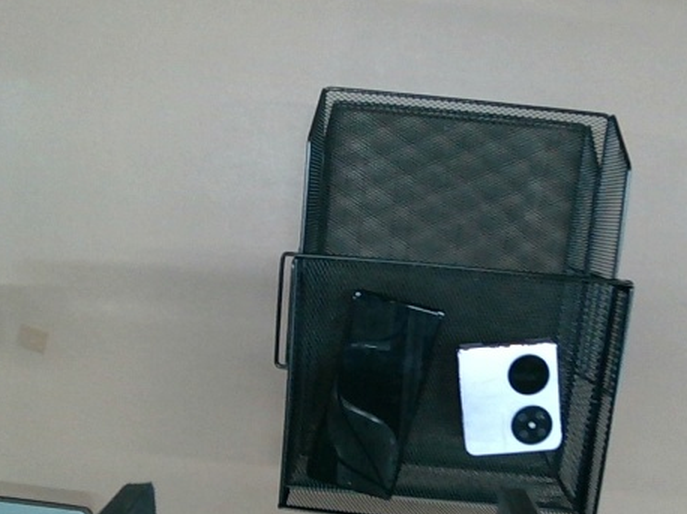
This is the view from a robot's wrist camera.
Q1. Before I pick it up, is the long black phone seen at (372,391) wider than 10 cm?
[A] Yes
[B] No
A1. [B] No

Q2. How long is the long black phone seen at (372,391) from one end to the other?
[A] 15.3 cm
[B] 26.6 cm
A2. [A] 15.3 cm

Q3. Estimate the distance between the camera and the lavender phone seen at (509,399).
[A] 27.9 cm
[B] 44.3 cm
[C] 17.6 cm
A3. [B] 44.3 cm

